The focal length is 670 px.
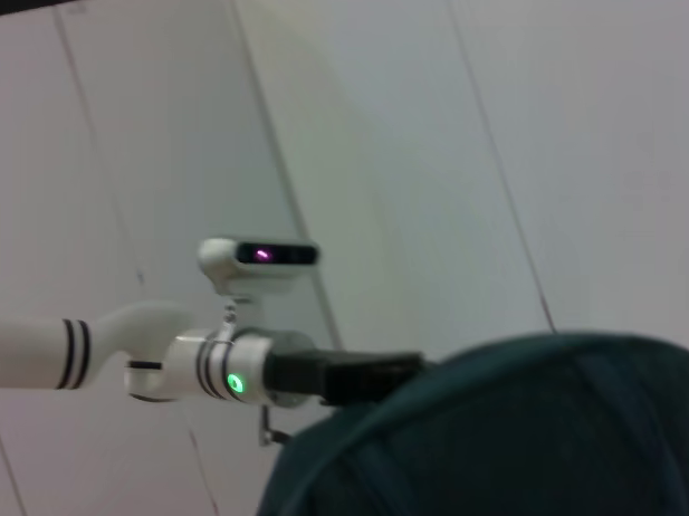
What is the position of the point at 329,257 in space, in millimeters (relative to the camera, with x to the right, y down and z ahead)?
(-30, -1, 1391)

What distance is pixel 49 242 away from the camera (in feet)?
4.366

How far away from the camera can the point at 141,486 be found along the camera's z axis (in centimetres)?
144.1

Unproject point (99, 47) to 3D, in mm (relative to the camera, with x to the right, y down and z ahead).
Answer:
(-497, -429, 1397)

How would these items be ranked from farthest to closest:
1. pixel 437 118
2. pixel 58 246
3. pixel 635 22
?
1. pixel 58 246
2. pixel 437 118
3. pixel 635 22

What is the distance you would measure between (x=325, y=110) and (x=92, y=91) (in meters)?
0.509

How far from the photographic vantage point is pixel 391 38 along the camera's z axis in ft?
3.109

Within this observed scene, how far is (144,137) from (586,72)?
0.992 meters

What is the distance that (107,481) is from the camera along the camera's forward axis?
56.20 inches

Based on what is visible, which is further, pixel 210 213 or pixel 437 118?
pixel 210 213

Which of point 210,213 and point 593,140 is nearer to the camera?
point 593,140

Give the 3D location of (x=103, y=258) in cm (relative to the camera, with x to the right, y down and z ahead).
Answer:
(-47.6, 0.1, 135.1)

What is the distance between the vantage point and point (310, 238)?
1.450 m

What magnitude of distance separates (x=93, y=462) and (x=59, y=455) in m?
0.068

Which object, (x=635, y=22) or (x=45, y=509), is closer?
(x=635, y=22)

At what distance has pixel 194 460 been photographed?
4.789ft

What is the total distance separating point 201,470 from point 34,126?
0.780 metres

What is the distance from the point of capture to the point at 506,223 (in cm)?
82.8

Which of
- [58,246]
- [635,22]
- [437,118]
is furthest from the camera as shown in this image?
[58,246]

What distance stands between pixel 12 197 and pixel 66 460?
1.789 ft

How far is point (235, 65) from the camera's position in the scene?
1.460 meters

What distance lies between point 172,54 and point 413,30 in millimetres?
715

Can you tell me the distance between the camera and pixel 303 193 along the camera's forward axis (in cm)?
142.4
